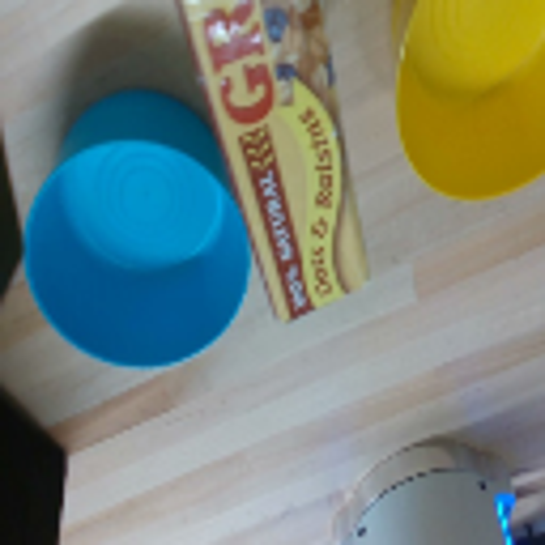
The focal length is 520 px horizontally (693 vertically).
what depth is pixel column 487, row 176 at ~0.291 metres.
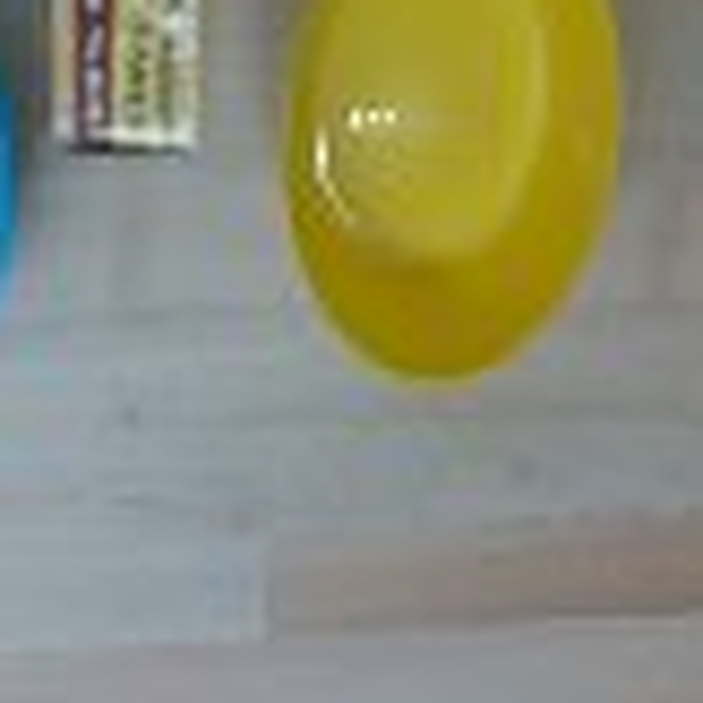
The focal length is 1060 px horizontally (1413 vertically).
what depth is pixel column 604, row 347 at ~0.433 metres.
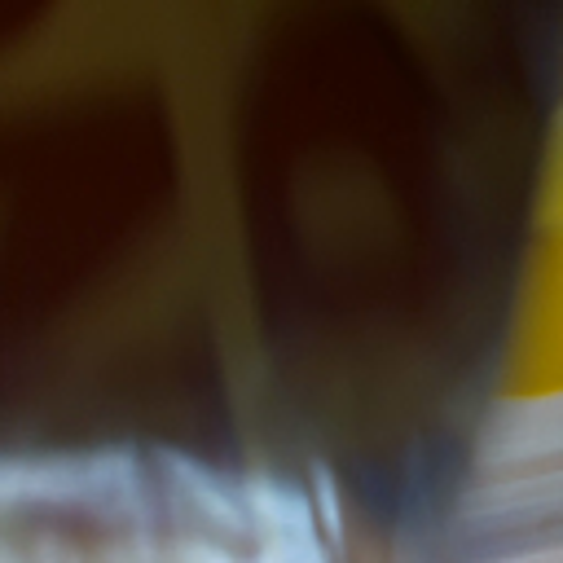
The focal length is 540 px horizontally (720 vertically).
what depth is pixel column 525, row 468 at ~0.406 metres.
